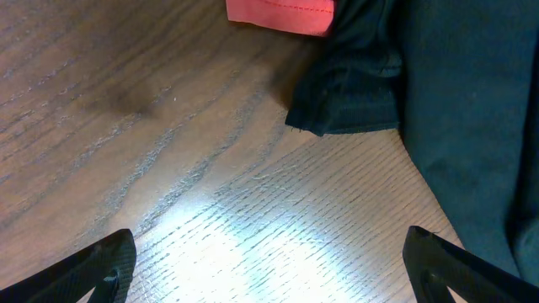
To touch the coral-red garment at (295, 16), the robot must shift its gripper 1.4 cm right, 7.6 cm up and 8.4 cm forward.
To aim the arm at the dark garment at (465, 40), jog it 10.5 cm right and 6.4 cm up.
The approach-axis offset between the TCP and the dark garment at (465, 40) is 8.3 cm.
